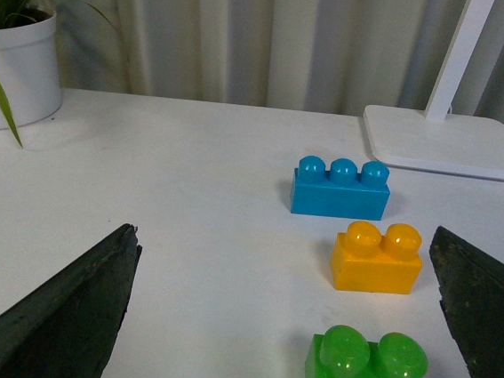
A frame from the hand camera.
How far should the jaws open to grab the yellow block? Report lengths in cm. Number only.
7.2
Between the potted plant and the yellow block, which is at greater depth?
potted plant
Distance, the yellow block located at (378, 260) to the potted plant located at (12, 70)? Report lengths in cm. Number only.
49.0
